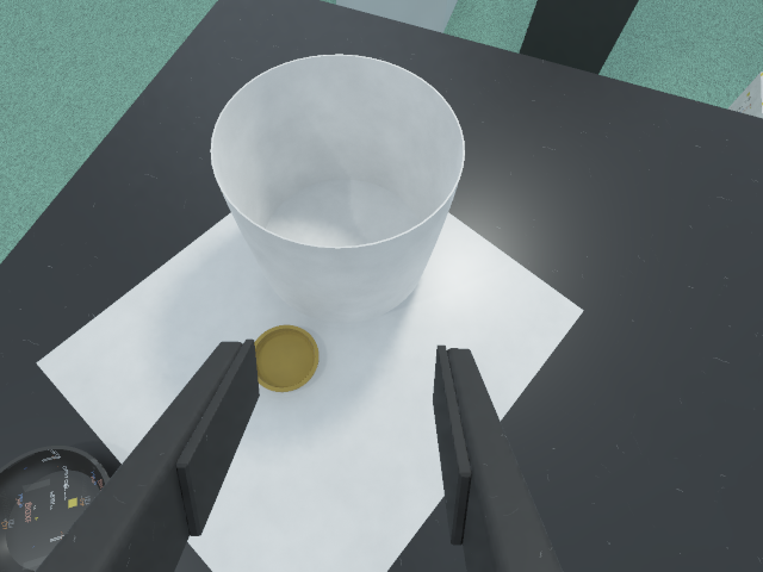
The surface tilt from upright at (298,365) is 90 degrees.
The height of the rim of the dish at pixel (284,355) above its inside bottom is 1.1 centimetres.
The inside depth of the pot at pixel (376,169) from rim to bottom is 19.2 centimetres.
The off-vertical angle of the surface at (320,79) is 2 degrees.
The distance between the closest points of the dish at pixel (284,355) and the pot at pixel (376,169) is 2.0 centimetres.
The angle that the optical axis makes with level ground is 64 degrees.
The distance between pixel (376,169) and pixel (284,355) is 27.8 centimetres.
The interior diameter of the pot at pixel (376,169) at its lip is 23.7 centimetres.
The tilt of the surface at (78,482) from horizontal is 0 degrees.
